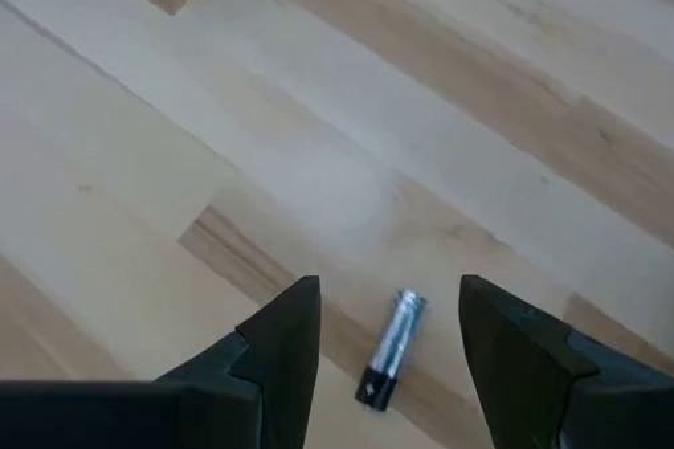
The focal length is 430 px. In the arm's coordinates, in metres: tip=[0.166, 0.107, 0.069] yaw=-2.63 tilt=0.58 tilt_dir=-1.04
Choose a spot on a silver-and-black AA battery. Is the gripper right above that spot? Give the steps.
Silver-and-black AA battery: pixel (376, 386)
Where the gripper would land: (371, 305)
Gap right in the image ≈ 0.001 m
Gap up in the image ≈ -0.033 m
Image right, in the arm's axes = (cos(yaw), sin(yaw)) = (cos(-2.63), sin(-2.63)) = (-0.872, -0.490)
Image up, in the arm's axes = (-sin(yaw), cos(yaw)) = (0.490, -0.872)
Move = gap right × image right + gap up × image up = 0.001 × (-0.872, -0.490) + (-0.033) × (0.490, -0.872) = (-0.017, 0.028) m
Goal = tip + move = (0.166, 0.107) + (-0.017, 0.028) = (0.149, 0.135) m
Distance to move = √((-0.017)² + 0.028²) = 0.033 m
Lined up (within 0.02 m)? 0.033 ≥ 0.02, so no
